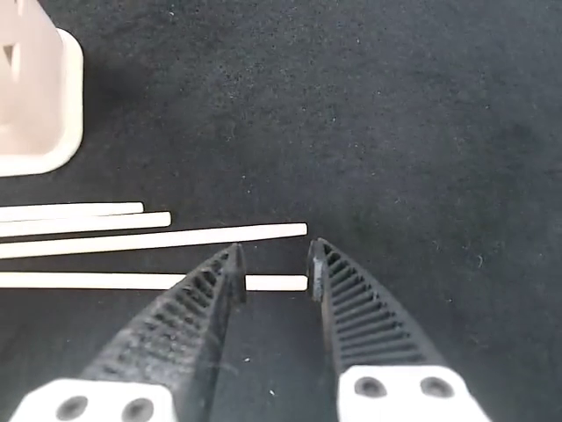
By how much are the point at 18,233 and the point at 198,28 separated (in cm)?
12.2

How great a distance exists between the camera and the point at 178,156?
6.91 inches

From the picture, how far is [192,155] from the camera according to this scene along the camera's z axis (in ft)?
0.576

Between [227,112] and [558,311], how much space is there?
16.0 cm

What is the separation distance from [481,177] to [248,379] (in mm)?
128

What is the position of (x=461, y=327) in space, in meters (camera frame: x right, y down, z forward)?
(0.072, 0.048, 0.157)

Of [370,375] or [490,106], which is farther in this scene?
[490,106]

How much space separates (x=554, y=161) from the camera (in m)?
0.175

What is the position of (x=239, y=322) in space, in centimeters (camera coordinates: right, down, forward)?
(-1.4, 4.6, 15.7)

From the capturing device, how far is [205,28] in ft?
0.632

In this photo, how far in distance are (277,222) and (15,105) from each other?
0.346 feet

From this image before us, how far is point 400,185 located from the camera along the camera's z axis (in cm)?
17.2

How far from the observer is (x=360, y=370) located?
3.16 inches

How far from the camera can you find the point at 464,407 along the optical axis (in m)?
0.074

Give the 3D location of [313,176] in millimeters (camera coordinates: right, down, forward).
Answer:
(16, -13, 173)

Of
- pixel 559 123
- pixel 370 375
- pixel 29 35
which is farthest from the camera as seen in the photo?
pixel 559 123

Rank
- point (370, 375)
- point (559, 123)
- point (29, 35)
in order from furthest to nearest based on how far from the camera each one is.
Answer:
point (559, 123), point (29, 35), point (370, 375)

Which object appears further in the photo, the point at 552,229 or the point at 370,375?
the point at 552,229

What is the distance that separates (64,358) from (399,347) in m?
0.130

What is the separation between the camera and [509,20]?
0.194 m

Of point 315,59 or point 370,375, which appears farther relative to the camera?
point 315,59

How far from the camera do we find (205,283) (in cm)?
11.2

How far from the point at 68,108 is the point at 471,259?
183 mm
